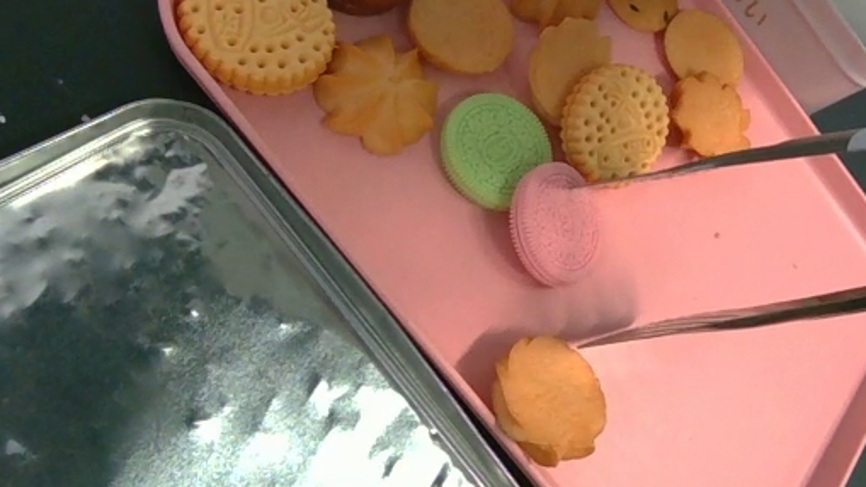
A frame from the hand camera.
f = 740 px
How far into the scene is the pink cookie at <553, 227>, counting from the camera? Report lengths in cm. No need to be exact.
26 centimeters
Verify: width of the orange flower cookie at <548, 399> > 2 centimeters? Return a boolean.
True
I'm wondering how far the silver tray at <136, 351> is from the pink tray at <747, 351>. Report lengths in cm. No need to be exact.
22 centimeters
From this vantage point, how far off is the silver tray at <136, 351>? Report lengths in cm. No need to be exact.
19 centimeters
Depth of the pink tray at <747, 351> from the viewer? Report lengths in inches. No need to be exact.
12 inches
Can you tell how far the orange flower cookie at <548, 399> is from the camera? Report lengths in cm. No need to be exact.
23 centimeters
